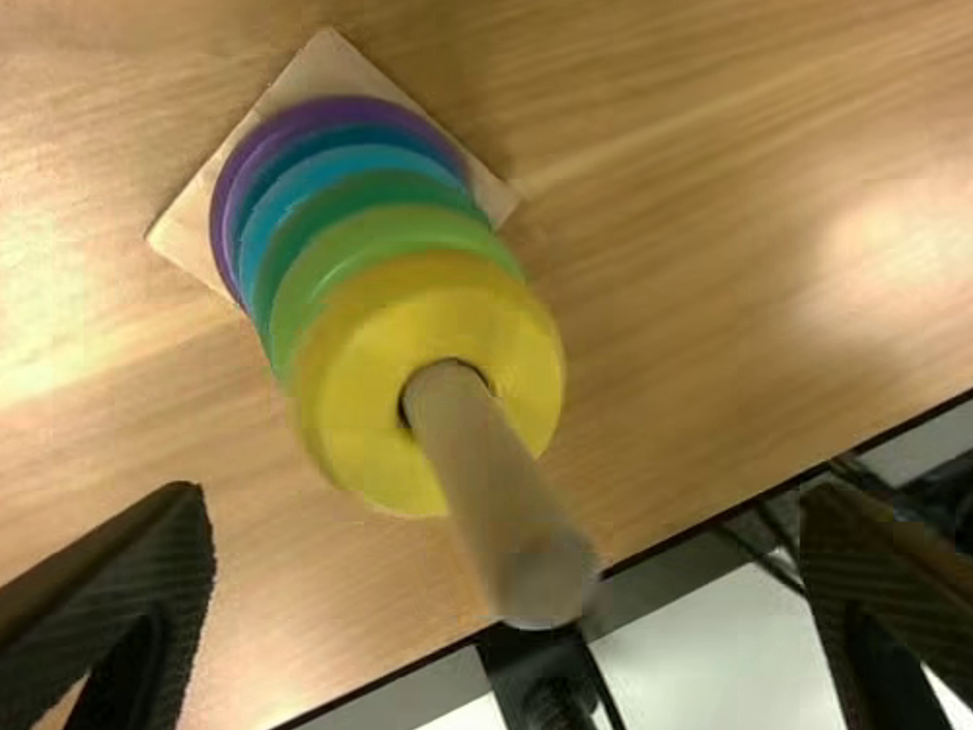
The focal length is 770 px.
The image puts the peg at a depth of 10 cm.
